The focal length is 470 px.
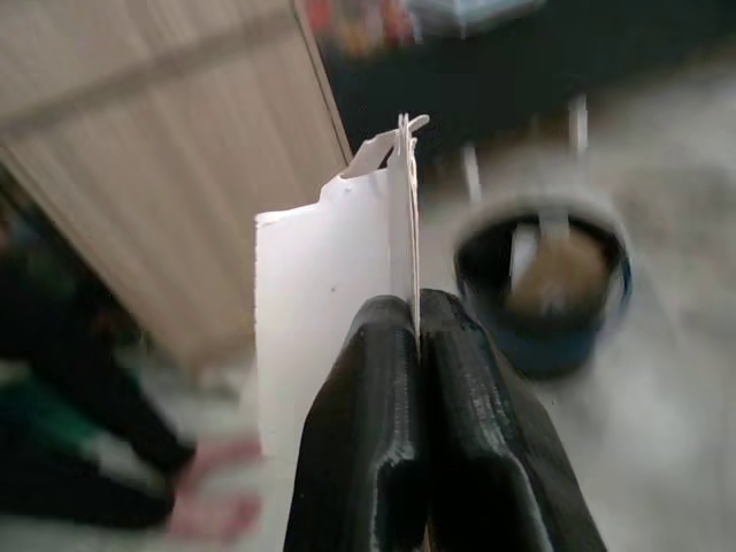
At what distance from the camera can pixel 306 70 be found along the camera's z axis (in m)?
0.882

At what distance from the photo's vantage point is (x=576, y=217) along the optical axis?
851 mm

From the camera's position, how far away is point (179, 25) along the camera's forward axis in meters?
0.802

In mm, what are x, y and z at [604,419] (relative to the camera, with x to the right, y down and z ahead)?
(442, 270, 856)

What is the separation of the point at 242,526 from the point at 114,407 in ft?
1.093

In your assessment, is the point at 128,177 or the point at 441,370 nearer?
the point at 441,370

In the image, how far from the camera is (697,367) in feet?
2.856

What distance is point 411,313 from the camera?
0.085m

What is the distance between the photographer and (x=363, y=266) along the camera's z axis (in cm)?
13.7

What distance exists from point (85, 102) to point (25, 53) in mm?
115

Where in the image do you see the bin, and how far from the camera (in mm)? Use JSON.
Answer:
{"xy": [546, 293], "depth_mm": 898}

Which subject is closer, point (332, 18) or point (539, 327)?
point (539, 327)

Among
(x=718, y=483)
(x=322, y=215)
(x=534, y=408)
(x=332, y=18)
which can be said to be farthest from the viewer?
(x=332, y=18)

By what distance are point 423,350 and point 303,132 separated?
0.930 metres

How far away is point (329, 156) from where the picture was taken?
0.988 m

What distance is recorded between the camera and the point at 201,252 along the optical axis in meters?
1.017

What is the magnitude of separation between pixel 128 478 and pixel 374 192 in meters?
0.964

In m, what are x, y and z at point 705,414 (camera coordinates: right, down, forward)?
(0.610, 0.252, 0.822)
